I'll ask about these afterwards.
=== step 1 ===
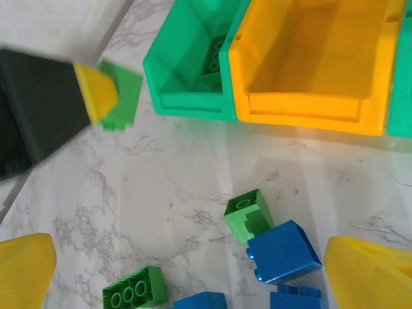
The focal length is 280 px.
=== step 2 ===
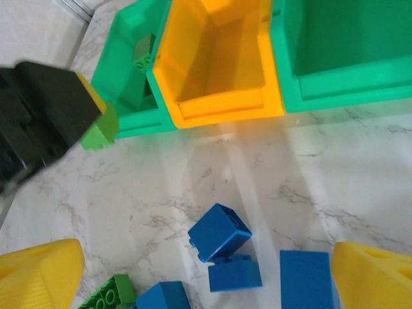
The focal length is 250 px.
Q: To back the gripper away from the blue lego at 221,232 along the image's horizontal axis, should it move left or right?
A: left
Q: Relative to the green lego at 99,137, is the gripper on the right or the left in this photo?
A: right
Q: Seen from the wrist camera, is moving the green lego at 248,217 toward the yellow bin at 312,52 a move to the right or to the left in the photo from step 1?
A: right
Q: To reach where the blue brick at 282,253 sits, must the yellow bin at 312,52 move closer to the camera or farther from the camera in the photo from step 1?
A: closer
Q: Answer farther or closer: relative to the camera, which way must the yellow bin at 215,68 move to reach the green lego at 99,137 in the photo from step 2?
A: closer
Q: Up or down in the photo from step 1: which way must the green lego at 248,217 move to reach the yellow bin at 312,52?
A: up
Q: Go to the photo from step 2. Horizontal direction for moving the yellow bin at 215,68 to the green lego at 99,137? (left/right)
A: left
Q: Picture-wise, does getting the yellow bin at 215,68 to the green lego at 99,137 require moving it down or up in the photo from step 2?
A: down
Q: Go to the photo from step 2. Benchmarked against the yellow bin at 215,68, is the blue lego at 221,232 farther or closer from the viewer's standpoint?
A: closer
